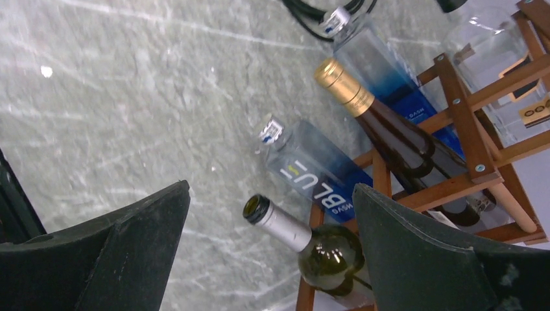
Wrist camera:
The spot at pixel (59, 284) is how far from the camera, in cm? Depth: 6.4 cm.
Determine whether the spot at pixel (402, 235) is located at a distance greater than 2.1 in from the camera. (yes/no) Yes
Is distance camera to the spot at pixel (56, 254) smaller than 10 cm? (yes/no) Yes
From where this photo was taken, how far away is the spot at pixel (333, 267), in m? Depth: 0.280 m.
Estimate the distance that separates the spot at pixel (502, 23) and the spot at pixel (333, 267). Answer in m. Estimated: 0.314 m.
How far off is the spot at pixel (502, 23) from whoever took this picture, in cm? 29.8 cm or so.
